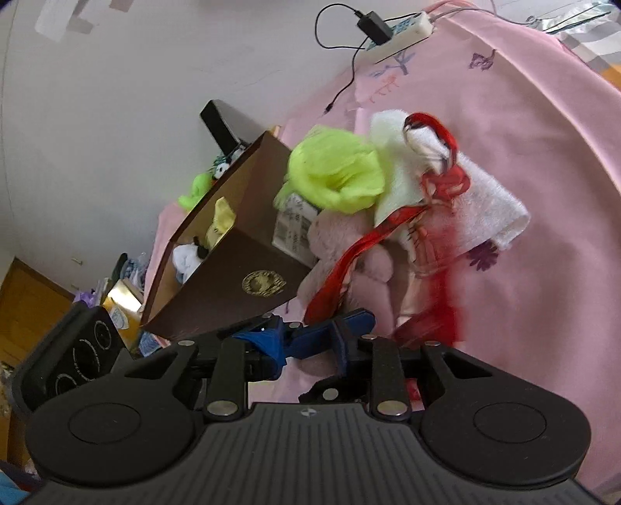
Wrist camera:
Operator: Is the distance from the camera to the point at [385, 108] greater than the distance to the point at [460, 91]? Write 1 for yes and 0 for no.
Robot: 1
Operator: How far into the scene is the point at [438, 21], counting from the camera, in cm? No need to be exact. Don't use digits.
Robot: Thirty-eight centimetres
Operator: Find the distance between the point at [442, 96] and the camera. I need it in cm. No need to be exact. Don't use digits.
Robot: Twenty-nine centimetres
Operator: does the point at [432, 264] sit closer to the lens than the point at [287, 227] does
Write 1 for yes and 0 for no.
Robot: 1
Operator: Camera distance of the point at [233, 368], in cm? No need to be exact. Don't use digits.
Robot: Seven centimetres
